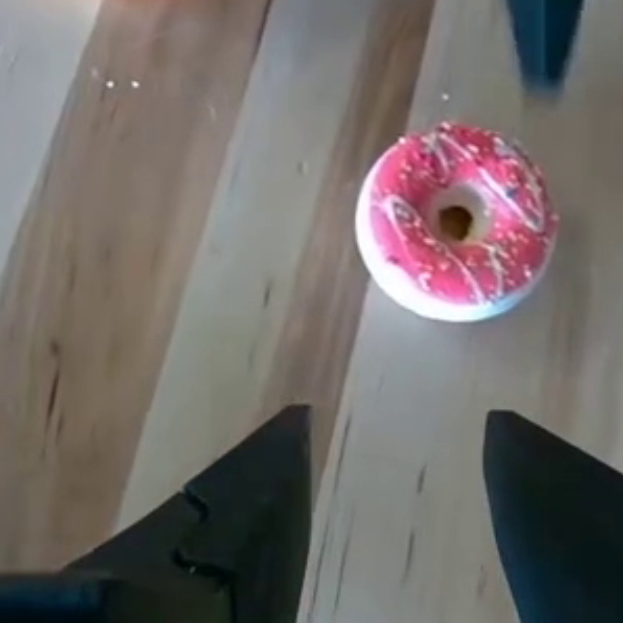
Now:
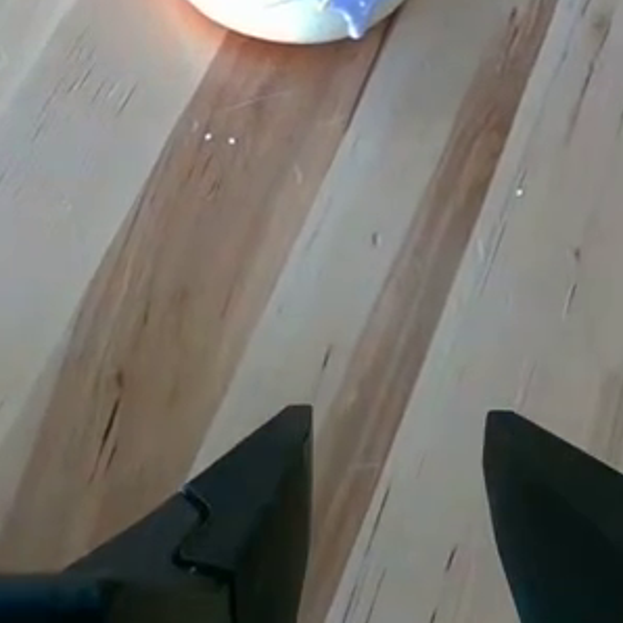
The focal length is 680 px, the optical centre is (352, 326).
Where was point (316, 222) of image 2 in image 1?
[237, 157]
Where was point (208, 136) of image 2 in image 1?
[109, 83]
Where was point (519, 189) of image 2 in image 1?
[445, 93]
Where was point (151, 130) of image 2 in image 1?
[48, 85]
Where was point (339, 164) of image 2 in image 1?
[253, 92]
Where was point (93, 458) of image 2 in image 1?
[39, 433]
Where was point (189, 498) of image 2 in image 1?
on the gripper
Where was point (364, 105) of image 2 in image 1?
[271, 26]
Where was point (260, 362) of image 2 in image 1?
[198, 310]
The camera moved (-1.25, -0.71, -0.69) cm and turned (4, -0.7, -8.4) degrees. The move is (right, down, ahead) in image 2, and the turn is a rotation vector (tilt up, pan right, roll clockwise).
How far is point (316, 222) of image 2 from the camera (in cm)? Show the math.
Match in image 1: (237, 157)
Lens distortion: small
With the camera's turn undone = (237, 157) rotated by (-4, 0.7, 8.4) degrees = (269, 193)
Disparity in x = 269 − 316 = -47 px
Pixels from centre = 269 − 352 = -83 px
Depth = (focal length × move right − pixels from centre × move ahead) ÷ disparity = (680 × (-1.25) − (-83) × (-0.69)) ÷ (-47) = (-850 − 57.27) ÷ (-47) = -907.27 ÷ (-47) = 19.3 cm
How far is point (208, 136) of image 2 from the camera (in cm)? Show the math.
Match in image 1: (109, 83)
Lens distortion: small
With the camera's turn undone = (109, 83) rotated by (-4, 0.7, 8.4) degrees = (157, 105)
Disparity in x = 157 − 208 = -51 px
Pixels from centre = 157 − 352 = -195 px
Depth = (focal length × move right − pixels from centre × move ahead) ÷ disparity = (680 × (-1.25) − (-195) × (-0.69)) ÷ (-51) = (-850 − 134.55) ÷ (-51) = -984.55 ÷ (-51) = 19.3 cm
